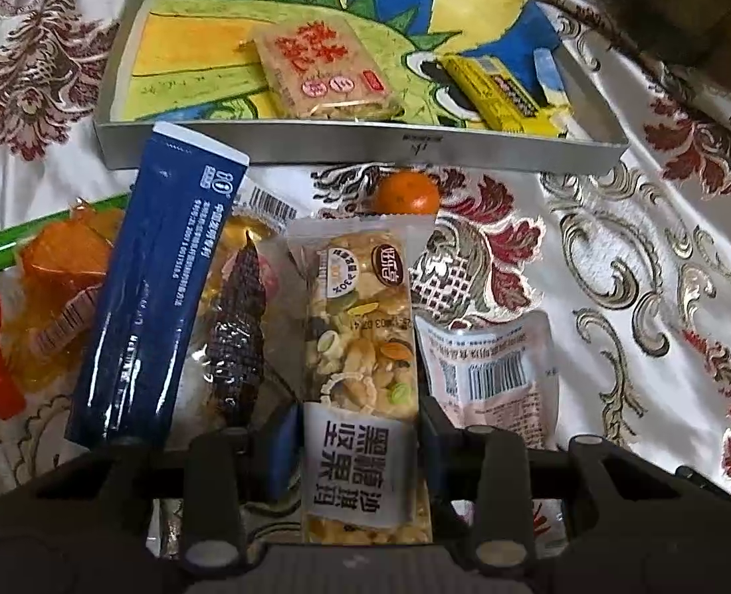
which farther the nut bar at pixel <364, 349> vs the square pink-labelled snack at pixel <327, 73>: The square pink-labelled snack
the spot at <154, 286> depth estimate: 17.0 cm
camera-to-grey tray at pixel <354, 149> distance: 27.4 cm
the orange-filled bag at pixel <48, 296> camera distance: 16.1 cm
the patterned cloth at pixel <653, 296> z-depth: 29.3 cm
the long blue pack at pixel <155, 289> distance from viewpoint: 17.0 cm
